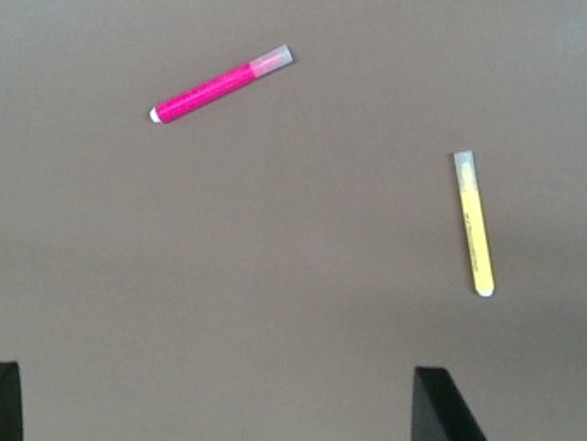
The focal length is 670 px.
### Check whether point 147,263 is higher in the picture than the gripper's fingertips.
yes

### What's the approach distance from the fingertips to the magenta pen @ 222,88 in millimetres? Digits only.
427

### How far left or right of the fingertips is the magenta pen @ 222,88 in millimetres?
24 left

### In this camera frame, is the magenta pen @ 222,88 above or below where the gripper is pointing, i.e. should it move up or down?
up

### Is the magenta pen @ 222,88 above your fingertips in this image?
yes

